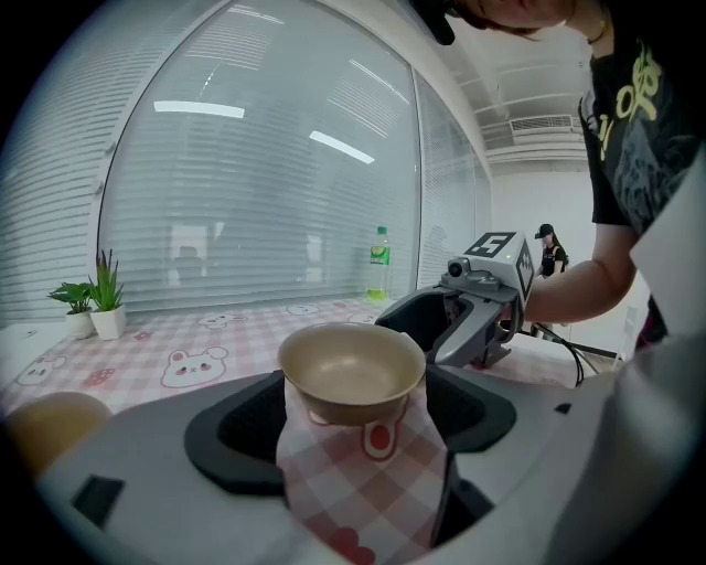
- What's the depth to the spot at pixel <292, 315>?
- The spot at pixel <292, 315> sits about 35.0 cm away.
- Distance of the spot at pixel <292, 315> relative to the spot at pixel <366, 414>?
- Looks like 30.2 cm.
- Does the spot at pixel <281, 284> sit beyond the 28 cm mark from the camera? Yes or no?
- yes
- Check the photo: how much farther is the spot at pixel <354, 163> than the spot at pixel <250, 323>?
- Around 22.5 cm, I think.
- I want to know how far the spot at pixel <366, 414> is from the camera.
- It's 8.6 cm away.
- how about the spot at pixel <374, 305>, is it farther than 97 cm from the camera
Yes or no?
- no
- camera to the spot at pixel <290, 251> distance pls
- Roughly 43.3 cm.
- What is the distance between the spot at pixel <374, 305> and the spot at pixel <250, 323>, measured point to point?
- Looks like 32.9 cm.
